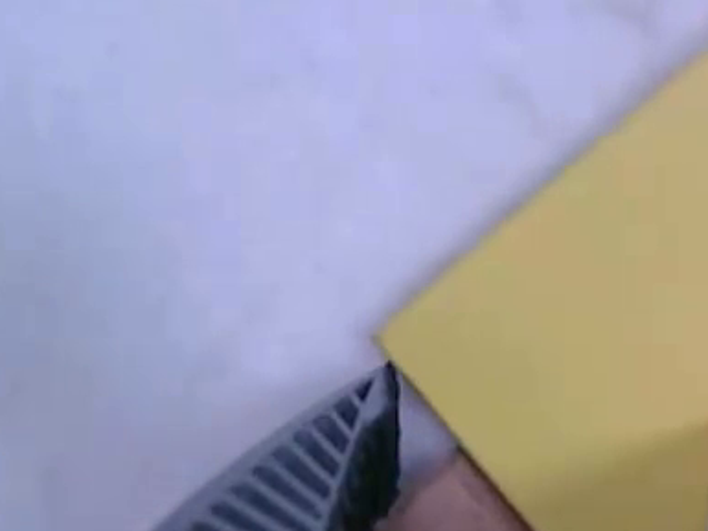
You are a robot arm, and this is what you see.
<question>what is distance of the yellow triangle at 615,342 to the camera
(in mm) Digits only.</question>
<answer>111</answer>
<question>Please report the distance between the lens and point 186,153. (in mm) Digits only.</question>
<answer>124</answer>
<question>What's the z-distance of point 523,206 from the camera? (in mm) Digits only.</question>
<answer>114</answer>
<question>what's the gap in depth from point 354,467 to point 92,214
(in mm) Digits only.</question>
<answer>25</answer>
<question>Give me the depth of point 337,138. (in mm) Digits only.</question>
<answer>118</answer>
